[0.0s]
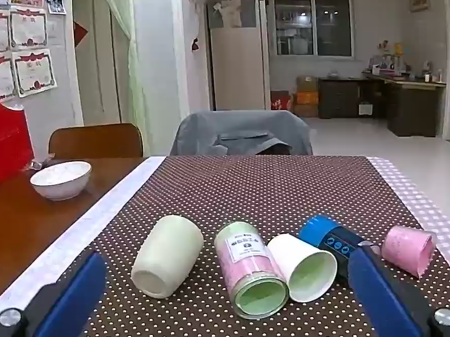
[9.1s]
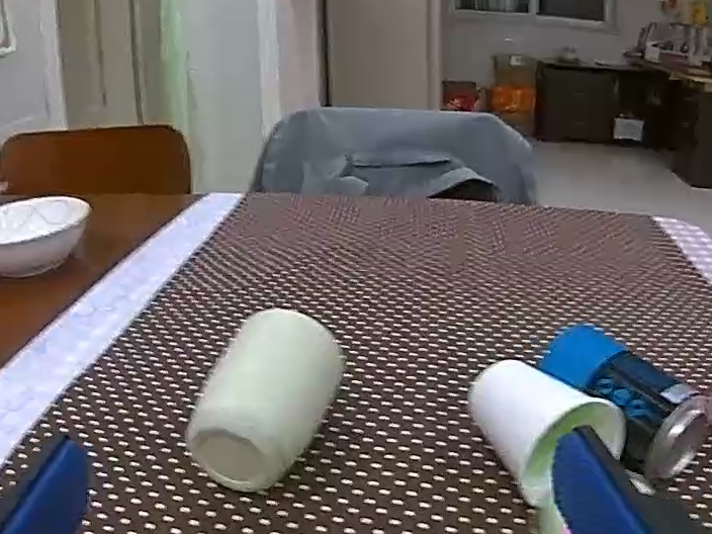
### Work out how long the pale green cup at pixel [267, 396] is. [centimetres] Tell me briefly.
About 11.9 cm, I think.

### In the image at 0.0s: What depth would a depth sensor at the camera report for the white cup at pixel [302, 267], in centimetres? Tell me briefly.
37.3 cm.

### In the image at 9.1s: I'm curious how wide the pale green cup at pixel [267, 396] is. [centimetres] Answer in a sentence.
I'd say 7.5 cm.

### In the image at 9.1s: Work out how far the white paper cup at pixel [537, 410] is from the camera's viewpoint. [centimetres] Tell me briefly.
Roughly 34.1 cm.

